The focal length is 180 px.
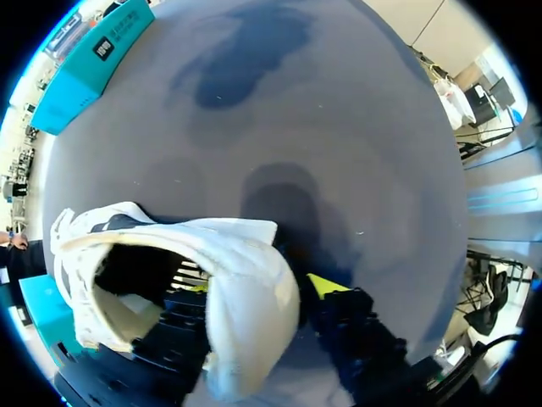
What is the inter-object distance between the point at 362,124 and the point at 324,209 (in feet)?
0.341

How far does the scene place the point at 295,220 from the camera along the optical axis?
0.154 meters

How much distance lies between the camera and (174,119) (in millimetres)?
166

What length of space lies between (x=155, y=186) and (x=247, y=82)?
0.500 ft

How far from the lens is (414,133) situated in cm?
15.6

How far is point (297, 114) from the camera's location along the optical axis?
161mm

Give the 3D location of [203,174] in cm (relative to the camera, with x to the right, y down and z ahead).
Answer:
(-6.2, -3.2, 16.0)

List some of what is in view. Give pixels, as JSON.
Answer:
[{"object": "shoe", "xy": [246, 281]}]

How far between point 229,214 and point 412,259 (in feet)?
0.660

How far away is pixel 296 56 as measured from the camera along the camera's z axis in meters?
0.168

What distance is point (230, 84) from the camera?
6.56 inches

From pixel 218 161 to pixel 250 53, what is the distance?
0.161 meters

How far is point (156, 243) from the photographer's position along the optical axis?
2.93 inches

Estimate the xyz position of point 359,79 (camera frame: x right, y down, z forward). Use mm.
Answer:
(114, -163, 163)

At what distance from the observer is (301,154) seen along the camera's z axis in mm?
158
